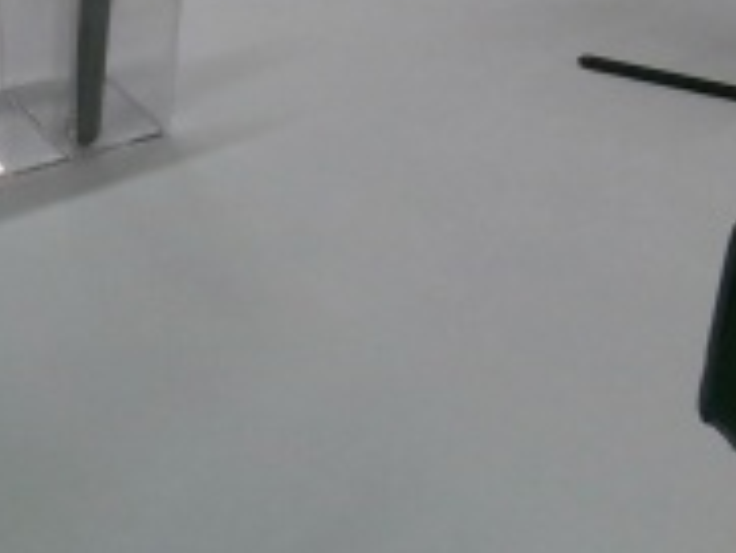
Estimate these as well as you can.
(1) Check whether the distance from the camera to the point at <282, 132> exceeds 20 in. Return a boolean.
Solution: false
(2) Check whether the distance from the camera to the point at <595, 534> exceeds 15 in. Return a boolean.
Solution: false
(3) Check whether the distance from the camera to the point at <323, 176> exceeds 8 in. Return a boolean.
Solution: true
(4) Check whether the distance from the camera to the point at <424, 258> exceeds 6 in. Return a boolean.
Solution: true
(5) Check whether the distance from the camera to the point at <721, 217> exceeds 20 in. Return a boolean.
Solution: false
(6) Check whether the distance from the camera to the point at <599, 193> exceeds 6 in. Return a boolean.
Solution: true
